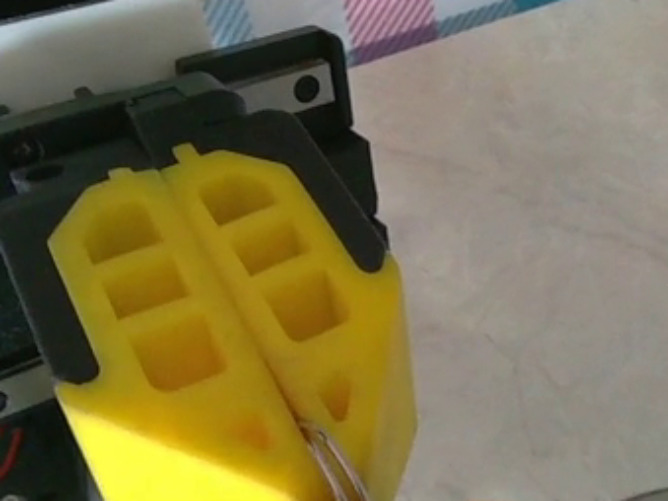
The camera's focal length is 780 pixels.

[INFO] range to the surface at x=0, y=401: 160 mm
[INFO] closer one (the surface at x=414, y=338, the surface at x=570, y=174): The surface at x=414, y=338
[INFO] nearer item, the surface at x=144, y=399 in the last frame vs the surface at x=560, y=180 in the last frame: The surface at x=144, y=399 in the last frame
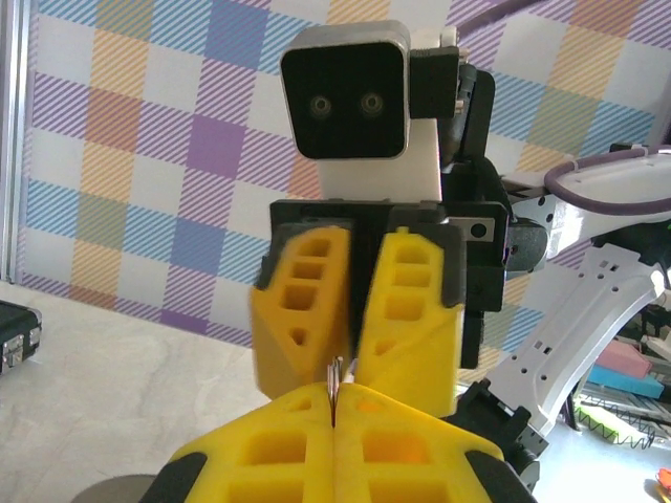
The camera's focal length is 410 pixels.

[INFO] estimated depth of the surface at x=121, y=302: 755 mm
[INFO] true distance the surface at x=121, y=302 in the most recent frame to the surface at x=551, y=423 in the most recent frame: 702 mm
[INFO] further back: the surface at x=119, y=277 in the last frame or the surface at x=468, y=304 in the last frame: The surface at x=119, y=277 in the last frame
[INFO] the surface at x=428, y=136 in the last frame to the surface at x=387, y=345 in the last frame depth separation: 51 mm
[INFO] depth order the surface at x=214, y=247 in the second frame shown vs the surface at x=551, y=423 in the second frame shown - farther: The surface at x=214, y=247 in the second frame shown
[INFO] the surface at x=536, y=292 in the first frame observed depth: 462 mm
